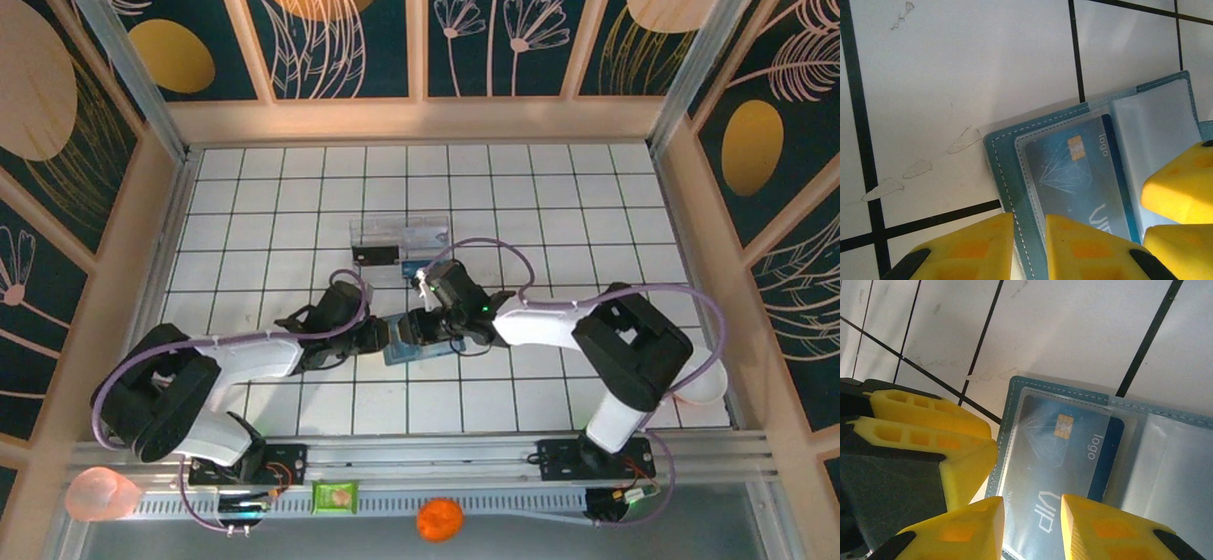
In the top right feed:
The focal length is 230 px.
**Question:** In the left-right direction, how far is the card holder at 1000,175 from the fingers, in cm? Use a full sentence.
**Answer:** Measured left/right from the fingertips, the card holder at 1000,175 sits 1.2 centimeters left.

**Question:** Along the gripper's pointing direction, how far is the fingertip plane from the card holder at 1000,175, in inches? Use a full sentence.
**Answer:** Ignoring sideways offset, the card holder at 1000,175 is ahead of the fingertips along the gripper's pointing direction by 0.4 inches.

